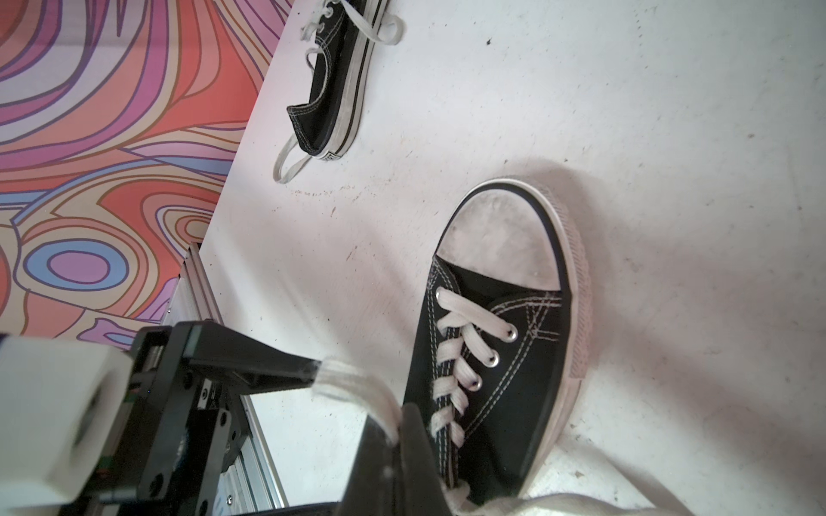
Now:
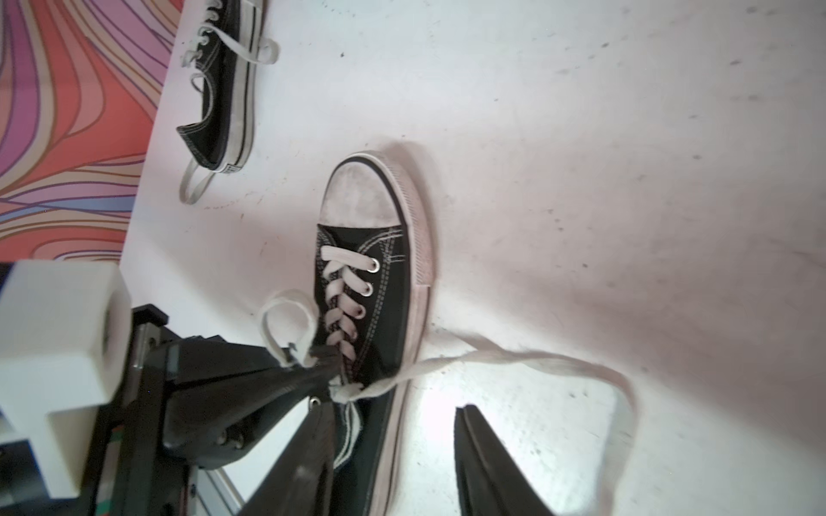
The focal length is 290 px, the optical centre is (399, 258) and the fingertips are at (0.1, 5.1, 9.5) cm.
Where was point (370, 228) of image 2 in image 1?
[515, 285]
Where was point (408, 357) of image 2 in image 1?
[536, 467]
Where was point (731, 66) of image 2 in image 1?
out of view
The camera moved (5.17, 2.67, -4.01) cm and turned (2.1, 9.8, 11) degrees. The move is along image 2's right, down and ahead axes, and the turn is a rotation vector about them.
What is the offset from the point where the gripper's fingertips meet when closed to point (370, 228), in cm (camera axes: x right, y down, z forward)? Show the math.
In image 1: (515, 285)
Lens distortion: small
Without the rotation = (515, 285) rotated by (-2.1, -9.8, -11) degrees = (465, 277)
Disparity in x = 465 - 370 = 95 px
Pixels from centre = 465 - 399 = 66 px
Depth = (focal length × move right - pixels from centre × move ahead) / disparity = (290 × 5.17 - 66 × (-4.01)) / 95 = (1499.3 - (-264.66)) / 95 = 1763.96 / 95 = 18.6 cm
Right of the camera = (x - centre x) × depth / focal length = (370 - 399) × 18.6 / 290 = -1.9 cm
Down from the camera = (y - centre y) × depth / focal length = (228 - 258) × 18.6 / 290 = -1.9 cm
Offset = (right, down, depth) - fingertips = (-1.9, -1.9, 18.6) - (0.1, 5.1, 9.5) = (-2.0, -7.0, 9.1) cm
Between the fingers? no
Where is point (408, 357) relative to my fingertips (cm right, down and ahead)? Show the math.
In image 1: (536, 467)
Lens distortion: small
Without the rotation = (536, 467) rotated by (-2.1, -9.8, -11) degrees = (518, 443)
Disparity in x = 518 - 408 = 110 px
Pixels from centre = 518 - 399 = 119 px
Depth = (focal length × move right - pixels from centre × move ahead) / disparity = (290 × 5.17 - 119 × (-4.01)) / 110 = (1499.3 - (-477.19)) / 110 = 1976.49 / 110 = 18.0 cm
Right of the camera ≈ 0.6 cm
Down from the camera ≈ 5.7 cm
Offset = (right, down, depth) - fingertips = (0.6, 5.7, 18.0) - (0.1, 5.1, 9.5) = (0.5, 0.6, 8.5) cm
Between the fingers? no
